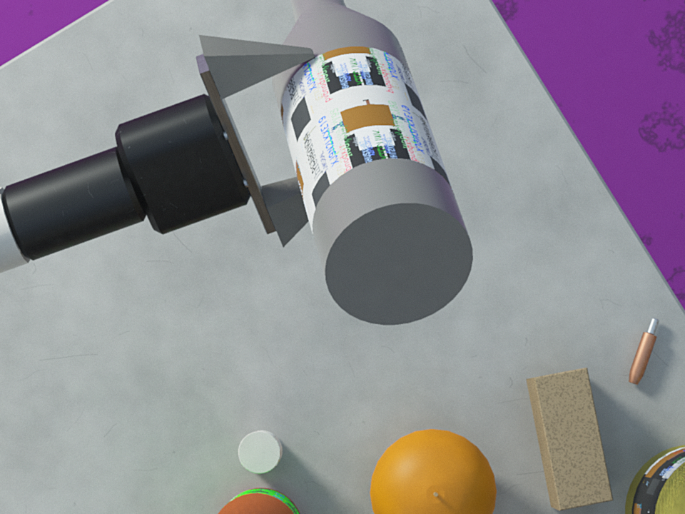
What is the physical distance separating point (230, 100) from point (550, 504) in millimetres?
340

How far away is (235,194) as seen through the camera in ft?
4.614

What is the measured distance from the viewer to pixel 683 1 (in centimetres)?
230.6

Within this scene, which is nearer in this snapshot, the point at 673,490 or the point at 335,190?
the point at 335,190

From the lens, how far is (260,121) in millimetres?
1690

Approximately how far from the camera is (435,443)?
1.615m

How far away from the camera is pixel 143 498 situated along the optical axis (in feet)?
5.494

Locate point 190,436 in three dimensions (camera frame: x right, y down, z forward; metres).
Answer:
(-0.100, 0.118, 1.677)

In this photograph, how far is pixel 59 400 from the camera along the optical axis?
1.678 m

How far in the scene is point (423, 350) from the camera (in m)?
1.681

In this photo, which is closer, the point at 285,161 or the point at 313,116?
the point at 313,116

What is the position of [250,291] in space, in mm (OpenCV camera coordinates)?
(-61, 23, 1683)

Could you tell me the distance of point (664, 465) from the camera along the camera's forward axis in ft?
5.187

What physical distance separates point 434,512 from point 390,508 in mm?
29

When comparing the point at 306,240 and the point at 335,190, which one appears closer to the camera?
the point at 335,190

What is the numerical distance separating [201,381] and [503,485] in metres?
0.210

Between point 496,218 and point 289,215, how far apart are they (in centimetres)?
28.8

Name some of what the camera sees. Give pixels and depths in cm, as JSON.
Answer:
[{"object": "plug", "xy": [643, 353], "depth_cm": 167.2}, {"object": "box", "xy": [569, 439], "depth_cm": 161.0}]
